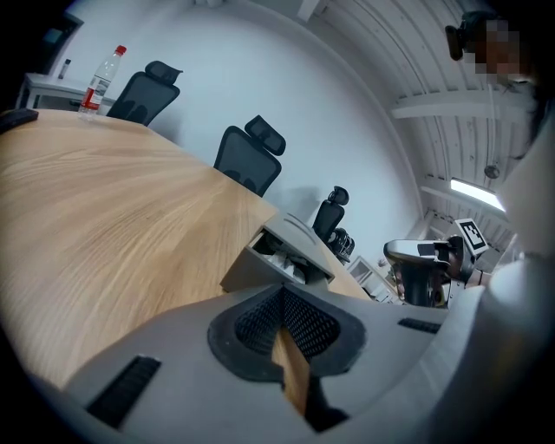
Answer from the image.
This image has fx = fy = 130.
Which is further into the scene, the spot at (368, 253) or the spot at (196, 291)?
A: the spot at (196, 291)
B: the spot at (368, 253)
B: the spot at (368, 253)
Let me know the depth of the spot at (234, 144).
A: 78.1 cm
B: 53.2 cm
A: 78.1 cm
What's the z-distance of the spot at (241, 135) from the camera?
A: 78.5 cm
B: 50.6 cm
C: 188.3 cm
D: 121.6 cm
A: 78.5 cm
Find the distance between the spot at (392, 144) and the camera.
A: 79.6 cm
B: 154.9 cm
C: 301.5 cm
B: 154.9 cm
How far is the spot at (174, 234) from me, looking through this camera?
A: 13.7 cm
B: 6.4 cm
A: 13.7 cm
